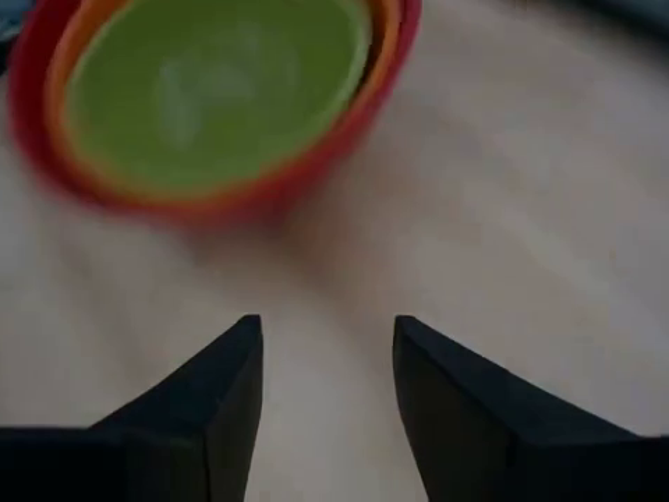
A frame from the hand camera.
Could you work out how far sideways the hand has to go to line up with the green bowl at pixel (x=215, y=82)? left 2.2 in
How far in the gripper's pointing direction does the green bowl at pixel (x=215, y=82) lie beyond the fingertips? 8.4 in
